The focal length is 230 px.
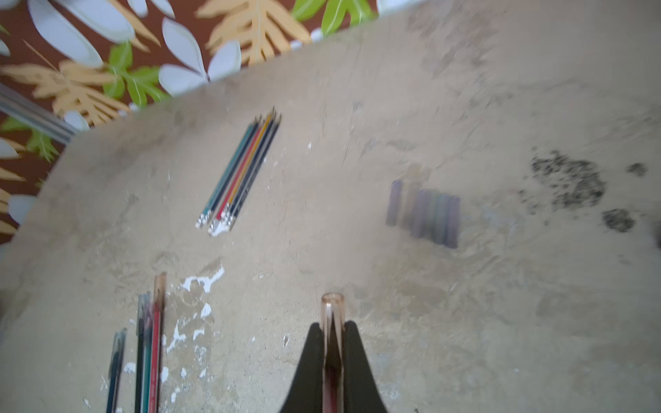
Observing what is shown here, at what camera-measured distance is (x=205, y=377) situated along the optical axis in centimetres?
24.3

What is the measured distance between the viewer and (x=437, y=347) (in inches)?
7.50

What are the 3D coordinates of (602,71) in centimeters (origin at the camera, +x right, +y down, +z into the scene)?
(28.1, -12.9, 23.8)

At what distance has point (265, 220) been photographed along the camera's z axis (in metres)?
0.299

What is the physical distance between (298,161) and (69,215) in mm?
500

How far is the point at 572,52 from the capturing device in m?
0.256

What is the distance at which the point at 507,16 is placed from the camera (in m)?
0.307

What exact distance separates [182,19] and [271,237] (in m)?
0.438

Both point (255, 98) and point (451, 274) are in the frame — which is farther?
point (255, 98)

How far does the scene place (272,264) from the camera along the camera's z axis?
270 mm

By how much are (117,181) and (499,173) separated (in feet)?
2.056

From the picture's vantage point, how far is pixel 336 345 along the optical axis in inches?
3.21

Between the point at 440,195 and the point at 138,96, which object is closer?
the point at 440,195

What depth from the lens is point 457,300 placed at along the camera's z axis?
7.83 inches

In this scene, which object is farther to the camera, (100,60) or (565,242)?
(100,60)

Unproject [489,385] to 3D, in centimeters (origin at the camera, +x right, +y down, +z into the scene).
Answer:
(11.9, 12.5, 17.2)

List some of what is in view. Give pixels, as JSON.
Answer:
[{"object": "smoky cap", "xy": [332, 304]}]

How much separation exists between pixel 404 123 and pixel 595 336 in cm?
24.1
